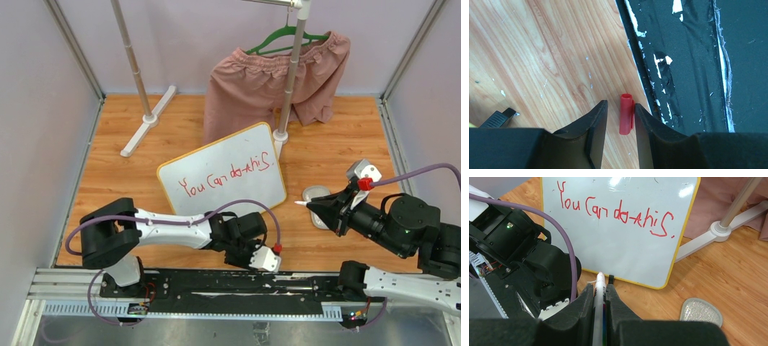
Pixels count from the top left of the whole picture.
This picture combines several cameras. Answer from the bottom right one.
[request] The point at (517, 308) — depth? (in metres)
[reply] 0.471
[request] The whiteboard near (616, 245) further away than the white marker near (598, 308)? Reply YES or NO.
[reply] YES
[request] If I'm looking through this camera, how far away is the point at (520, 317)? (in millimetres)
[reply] 459
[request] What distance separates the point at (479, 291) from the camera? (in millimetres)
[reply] 502
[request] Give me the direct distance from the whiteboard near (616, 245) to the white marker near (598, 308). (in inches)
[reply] 13.0
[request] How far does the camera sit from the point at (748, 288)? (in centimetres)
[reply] 47.4
